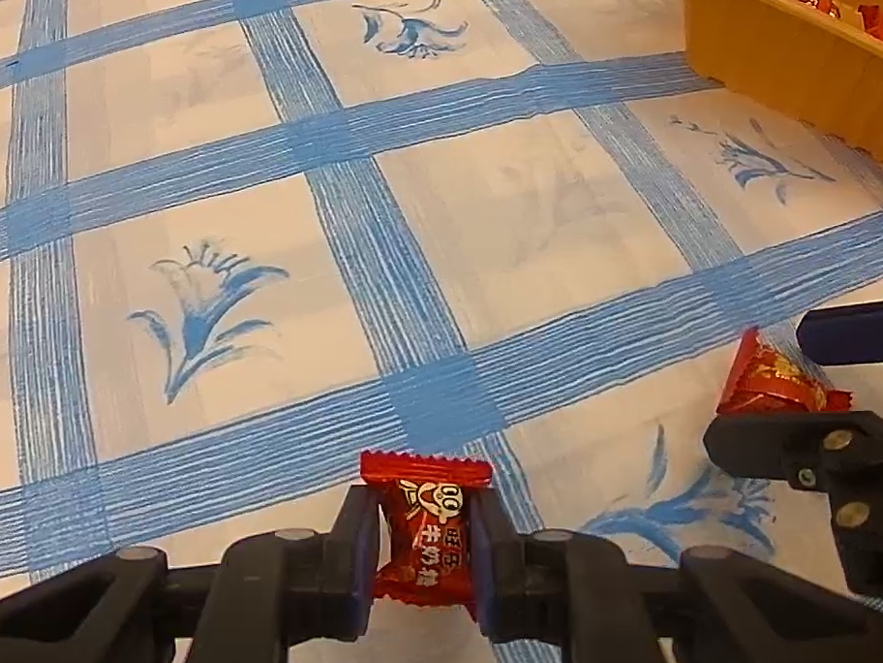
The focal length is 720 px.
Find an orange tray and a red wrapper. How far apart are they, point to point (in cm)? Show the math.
Orange tray: at (808, 65), depth ≈ 25.7 cm
Red wrapper: at (421, 489), depth ≈ 15.4 cm
Gap in the image plane ≈ 21.5 cm
Depth gap = 25.7 - 15.4 = 10.3 cm
Distance = √(gap in the image plane² + depth gap²) = √(21.5² + 10.3²) = 23.8 cm
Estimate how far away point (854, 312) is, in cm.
17.7
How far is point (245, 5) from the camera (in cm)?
32.0
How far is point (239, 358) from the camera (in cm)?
21.1
